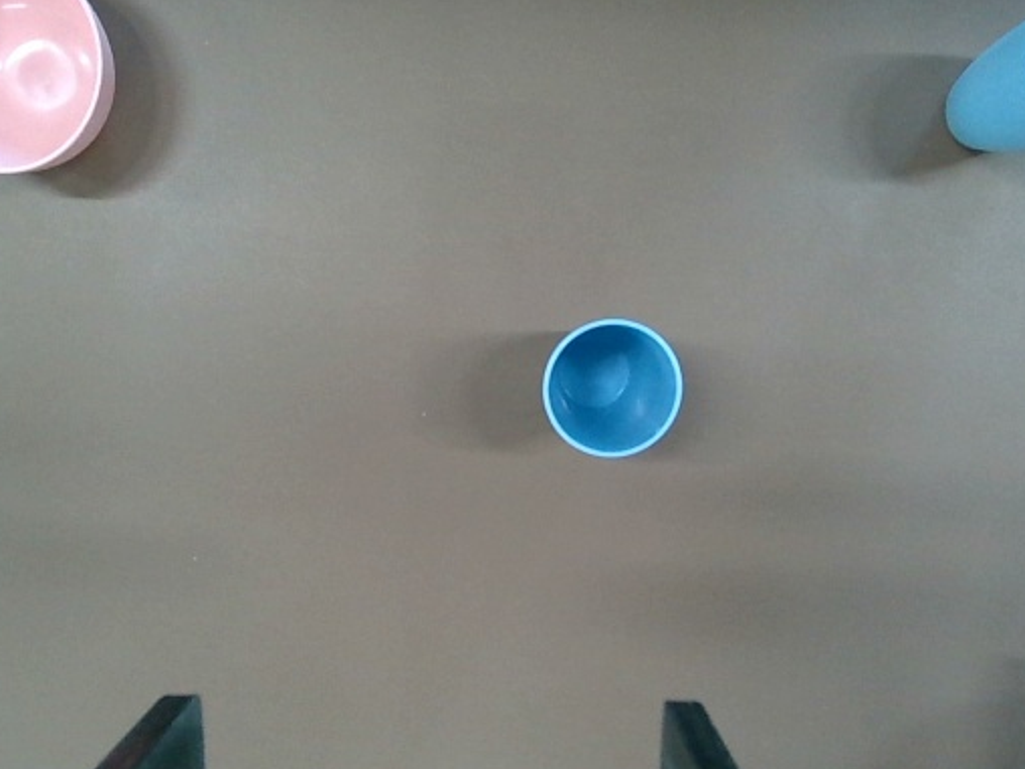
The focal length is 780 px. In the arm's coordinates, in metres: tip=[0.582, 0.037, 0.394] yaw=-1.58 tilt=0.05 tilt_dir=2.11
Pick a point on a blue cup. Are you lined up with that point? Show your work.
Blue cup: pixel (614, 376)
Going straight down, the gripper lands at: (492, 441)
Offset right in the image: about 0.085 m
Offset up in the image: about 0.046 m
Image right, in the arm's axes = (cos(yaw), sin(yaw)) = (cos(-1.58), sin(-1.58)) = (-0.009, -1.000)
Image up, in the arm's axes = (-sin(yaw), cos(yaw)) = (1.000, -0.009)
Move = offset right * image right + offset up * image up = 0.085 * (-0.009, -1.000) + 0.046 * (1.000, -0.009) = (0.045, -0.085) m
Target = tip + move = (0.582, 0.037) + (0.045, -0.085) = (0.627, -0.048) m
Distance to move = sqrt(0.045^2 + (-0.085)^2) = 0.096 m
Lined up (within 0.02 m)? 0.096 >= 0.02, so no
